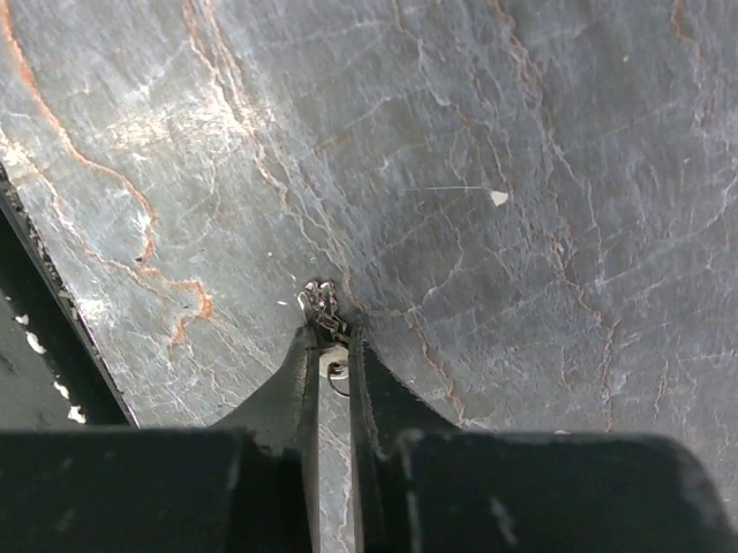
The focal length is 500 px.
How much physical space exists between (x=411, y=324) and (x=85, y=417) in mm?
120

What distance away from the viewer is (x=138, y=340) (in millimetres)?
152

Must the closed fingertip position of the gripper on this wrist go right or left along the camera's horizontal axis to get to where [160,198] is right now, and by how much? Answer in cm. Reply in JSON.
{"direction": "left", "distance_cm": 4.4}

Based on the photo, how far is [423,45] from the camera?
0.107 metres

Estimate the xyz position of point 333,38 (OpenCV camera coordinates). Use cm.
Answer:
(-0.8, -5.1, 10.6)

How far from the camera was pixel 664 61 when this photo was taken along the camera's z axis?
110 mm

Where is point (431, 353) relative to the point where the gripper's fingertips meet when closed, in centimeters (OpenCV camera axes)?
(2.9, 0.6, 0.7)

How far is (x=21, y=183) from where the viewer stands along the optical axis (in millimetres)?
122

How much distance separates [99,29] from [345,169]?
0.202ft

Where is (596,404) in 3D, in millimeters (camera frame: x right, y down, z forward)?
(76, 43, 169)

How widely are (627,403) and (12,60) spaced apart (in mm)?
199

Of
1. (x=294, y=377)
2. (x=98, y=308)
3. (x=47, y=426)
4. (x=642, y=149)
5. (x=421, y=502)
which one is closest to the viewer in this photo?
(x=421, y=502)

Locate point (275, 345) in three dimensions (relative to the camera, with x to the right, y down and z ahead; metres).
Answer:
(-0.029, 0.021, 0.153)

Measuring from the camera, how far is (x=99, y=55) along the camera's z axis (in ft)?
0.350

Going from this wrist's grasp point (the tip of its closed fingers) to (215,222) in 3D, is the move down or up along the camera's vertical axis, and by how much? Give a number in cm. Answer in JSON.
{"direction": "up", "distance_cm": 3.2}

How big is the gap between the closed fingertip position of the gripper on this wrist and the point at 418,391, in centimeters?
3.6

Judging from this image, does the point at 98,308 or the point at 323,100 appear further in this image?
the point at 98,308

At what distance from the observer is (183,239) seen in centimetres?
13.2

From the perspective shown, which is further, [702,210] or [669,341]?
[669,341]

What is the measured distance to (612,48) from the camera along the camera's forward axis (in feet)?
0.357

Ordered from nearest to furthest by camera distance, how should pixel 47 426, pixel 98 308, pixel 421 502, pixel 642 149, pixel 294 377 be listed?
1. pixel 421 502
2. pixel 294 377
3. pixel 642 149
4. pixel 98 308
5. pixel 47 426

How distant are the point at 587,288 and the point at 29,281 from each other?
16.1 centimetres

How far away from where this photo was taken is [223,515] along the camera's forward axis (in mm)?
30

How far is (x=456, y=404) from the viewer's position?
168 mm

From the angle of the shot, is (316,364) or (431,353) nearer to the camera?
(316,364)

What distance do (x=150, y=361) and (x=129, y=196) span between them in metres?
0.058

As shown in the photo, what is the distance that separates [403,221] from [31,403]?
142 mm
